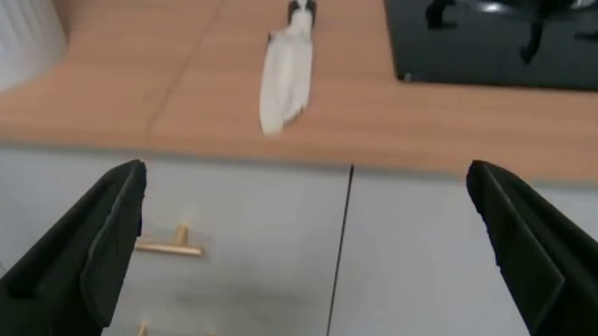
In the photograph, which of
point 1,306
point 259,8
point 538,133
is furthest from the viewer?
point 259,8

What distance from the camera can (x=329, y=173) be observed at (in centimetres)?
35.9

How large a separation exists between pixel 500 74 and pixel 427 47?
0.218ft

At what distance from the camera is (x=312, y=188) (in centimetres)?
37.5

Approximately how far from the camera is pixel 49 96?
13.73 inches

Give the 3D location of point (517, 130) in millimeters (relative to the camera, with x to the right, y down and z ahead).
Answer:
(165, -28, 335)

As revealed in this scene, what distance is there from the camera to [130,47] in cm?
39.3

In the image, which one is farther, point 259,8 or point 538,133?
point 259,8

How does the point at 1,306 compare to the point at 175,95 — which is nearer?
the point at 1,306

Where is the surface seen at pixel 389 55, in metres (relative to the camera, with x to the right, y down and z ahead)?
(0.081, -0.101, 0.393)

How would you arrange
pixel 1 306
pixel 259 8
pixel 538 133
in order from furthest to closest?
pixel 259 8, pixel 538 133, pixel 1 306

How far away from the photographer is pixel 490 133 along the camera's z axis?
1.090 feet

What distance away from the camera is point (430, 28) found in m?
0.430

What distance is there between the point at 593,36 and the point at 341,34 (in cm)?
24.6

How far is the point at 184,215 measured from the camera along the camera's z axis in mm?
421

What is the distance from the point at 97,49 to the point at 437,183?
32.6 cm

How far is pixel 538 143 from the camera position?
12.87 inches

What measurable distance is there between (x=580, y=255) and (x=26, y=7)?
1.367 ft

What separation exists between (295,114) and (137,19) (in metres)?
0.222

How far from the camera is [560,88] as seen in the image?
14.62 inches

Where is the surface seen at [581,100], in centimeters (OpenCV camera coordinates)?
(22.9, -5.5, 36.0)

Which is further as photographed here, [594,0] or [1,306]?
[594,0]

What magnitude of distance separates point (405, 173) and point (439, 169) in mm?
29
